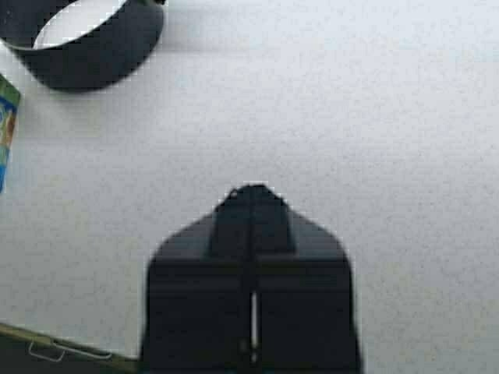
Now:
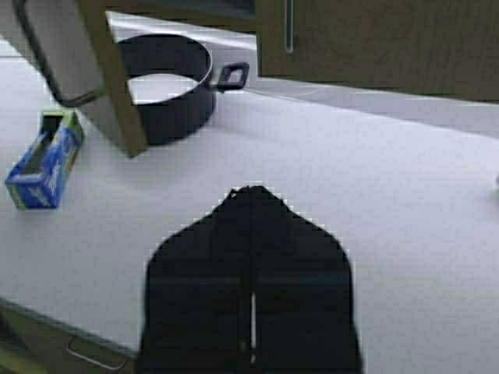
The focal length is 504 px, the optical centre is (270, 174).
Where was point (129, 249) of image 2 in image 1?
[86, 229]
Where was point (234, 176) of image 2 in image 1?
[199, 108]
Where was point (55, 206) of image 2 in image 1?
[0, 189]
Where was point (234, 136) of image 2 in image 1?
[194, 55]
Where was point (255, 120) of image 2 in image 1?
[217, 27]
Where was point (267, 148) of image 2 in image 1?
[236, 61]
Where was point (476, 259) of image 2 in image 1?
out of view
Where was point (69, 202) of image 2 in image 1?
[14, 184]
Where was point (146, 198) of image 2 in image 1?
[99, 159]
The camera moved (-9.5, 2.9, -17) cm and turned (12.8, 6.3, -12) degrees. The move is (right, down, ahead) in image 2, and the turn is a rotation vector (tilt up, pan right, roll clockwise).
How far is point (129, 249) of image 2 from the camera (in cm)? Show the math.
Same point in image 1: (86, 229)
Lens distortion: small
Without the rotation = (86, 229) rotated by (-12.8, -6.3, 12) degrees = (-10, 302)
Shift in x = -10 - 129 = -139 px
Pixels from centre = -10 - 270 = -280 px
Depth = (focal length * move right - pixels from centre * move ahead) / shift = (504 * (-9.5) - (-280) * (-17)) / (-139) = (-4788 - 4760) / (-139) = -9548 / (-139) = 68.7 cm
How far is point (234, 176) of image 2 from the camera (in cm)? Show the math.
Same point in image 1: (199, 108)
Lens distortion: small
Without the rotation = (199, 108) rotated by (-12.8, -6.3, 12) degrees = (146, 201)
Shift in x = 146 - 234 = -88 px
Pixels from centre = 146 - 270 = -124 px
Depth = (focal length * move right - pixels from centre * move ahead) / shift = (504 * (-9.5) - (-124) * (-17)) / (-88) = (-4788 - 2108) / (-88) = -6896 / (-88) = 78.4 cm
